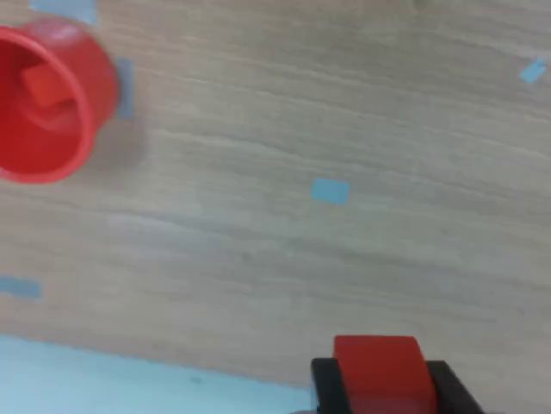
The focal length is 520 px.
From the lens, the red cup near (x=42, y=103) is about 14 inches away.
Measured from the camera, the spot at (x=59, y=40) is 12 inches away.
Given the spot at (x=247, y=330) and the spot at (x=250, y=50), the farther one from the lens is the spot at (x=247, y=330).
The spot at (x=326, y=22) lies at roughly 13 inches from the camera.
